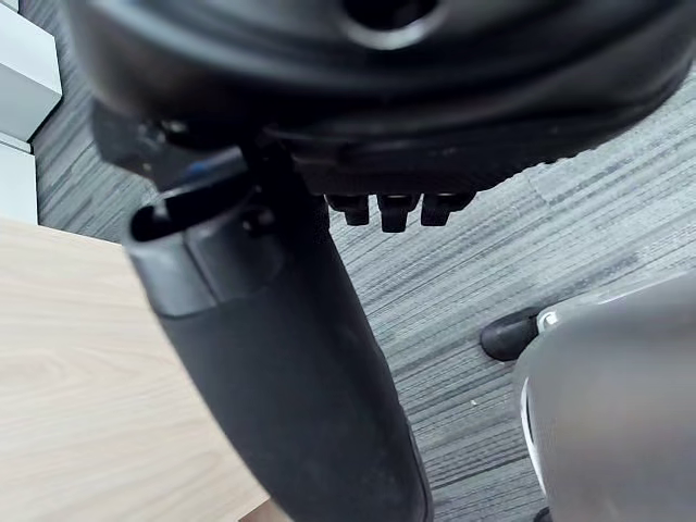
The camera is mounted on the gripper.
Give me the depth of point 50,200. Around 124cm
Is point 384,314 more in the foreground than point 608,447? No
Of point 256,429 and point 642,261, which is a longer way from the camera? Point 642,261
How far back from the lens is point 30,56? Around 122cm
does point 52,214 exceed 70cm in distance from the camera Yes
